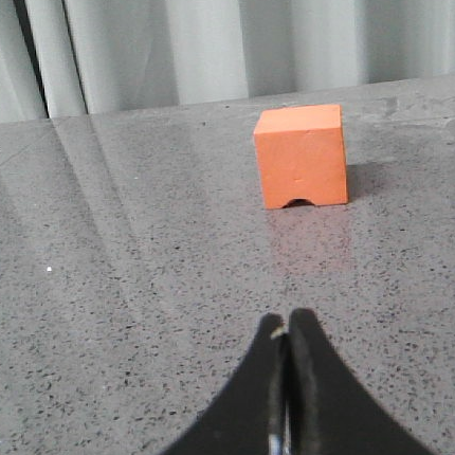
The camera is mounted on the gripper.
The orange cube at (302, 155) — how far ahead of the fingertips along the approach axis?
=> 0.247 meters from the fingertips.
